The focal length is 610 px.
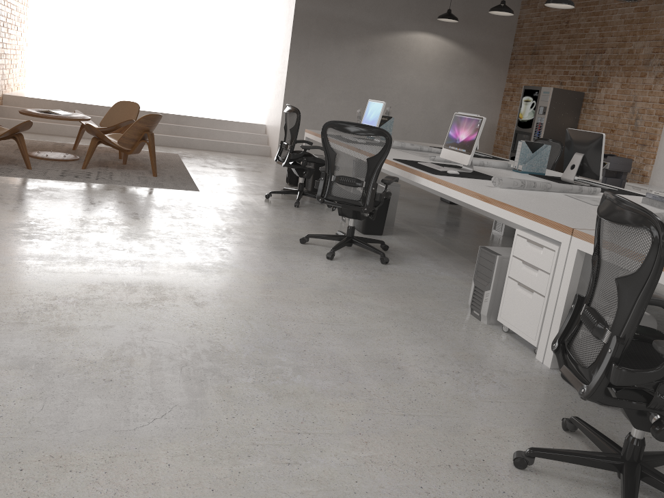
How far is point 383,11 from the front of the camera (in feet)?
33.6

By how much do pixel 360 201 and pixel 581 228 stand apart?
74.3 inches

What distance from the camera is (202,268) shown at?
163 inches

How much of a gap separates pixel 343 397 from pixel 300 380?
0.74ft

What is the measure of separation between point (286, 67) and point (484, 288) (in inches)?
285

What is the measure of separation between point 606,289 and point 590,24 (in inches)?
340

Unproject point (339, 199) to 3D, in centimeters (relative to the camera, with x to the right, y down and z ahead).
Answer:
(6, -39, 477)

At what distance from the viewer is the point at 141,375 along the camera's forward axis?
2623 millimetres

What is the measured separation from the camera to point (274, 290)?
3911 millimetres

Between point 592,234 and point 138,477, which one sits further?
point 592,234

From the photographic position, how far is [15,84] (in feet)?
35.5

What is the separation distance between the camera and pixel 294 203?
6.82m

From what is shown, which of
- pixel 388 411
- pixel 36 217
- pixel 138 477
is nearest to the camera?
pixel 138 477

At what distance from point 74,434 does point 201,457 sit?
1.51ft

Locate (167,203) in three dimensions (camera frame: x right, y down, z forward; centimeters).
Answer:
(-163, -45, 594)

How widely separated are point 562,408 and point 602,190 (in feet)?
9.88

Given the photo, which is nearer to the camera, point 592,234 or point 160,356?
point 160,356

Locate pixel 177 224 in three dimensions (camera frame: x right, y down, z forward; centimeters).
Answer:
(-133, -21, 520)

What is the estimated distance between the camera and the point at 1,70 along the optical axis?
9.47 meters

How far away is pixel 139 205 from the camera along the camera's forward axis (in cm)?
566

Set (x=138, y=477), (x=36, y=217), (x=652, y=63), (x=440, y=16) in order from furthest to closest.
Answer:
(x=440, y=16) > (x=652, y=63) > (x=36, y=217) > (x=138, y=477)

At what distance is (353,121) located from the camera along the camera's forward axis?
1064 centimetres

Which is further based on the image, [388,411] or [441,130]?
[441,130]
